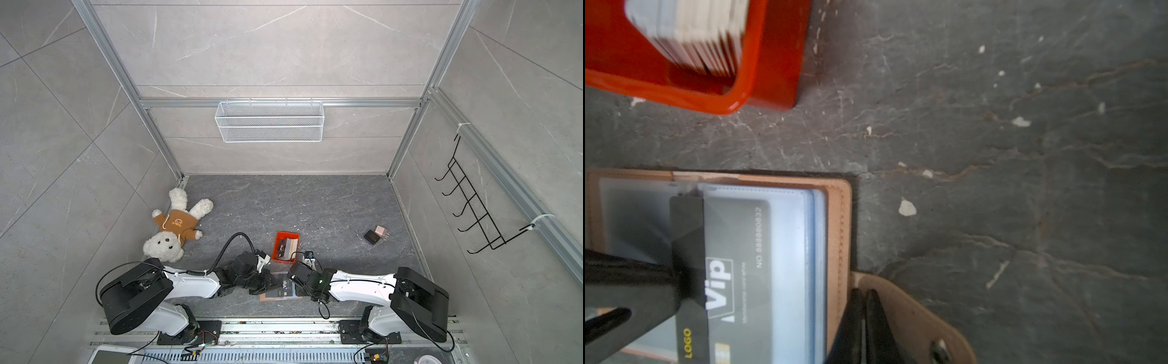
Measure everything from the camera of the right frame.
fingertips to the orange-red tray at (773,63), forward component along the approach axis only? 2.2 cm.
Shift the hand to face the orange-red tray at (773,63): how much over and up or down? Left: 3.1 cm and up: 9.0 cm.
